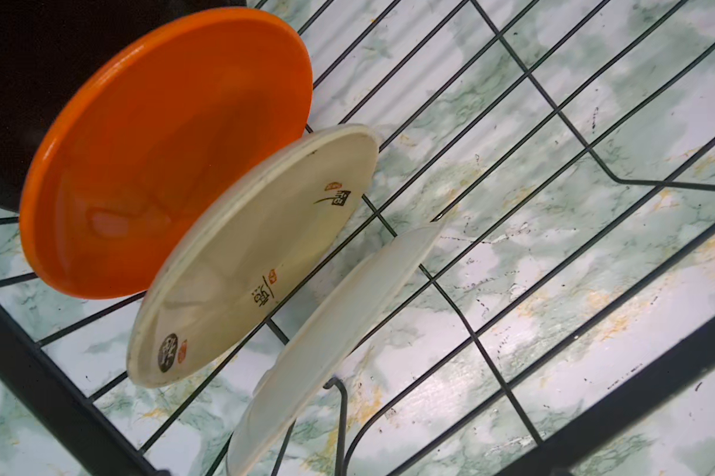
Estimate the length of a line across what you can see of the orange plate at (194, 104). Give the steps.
Physical span ≈ 13.0 cm
Edges: (33, 268), (282, 21)
Apparent span = sqrt((282 - 33)^2 + (268 - 21)^2) = 351 px
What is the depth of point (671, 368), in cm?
12.2
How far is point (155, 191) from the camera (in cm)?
17.8
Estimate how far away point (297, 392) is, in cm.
13.7
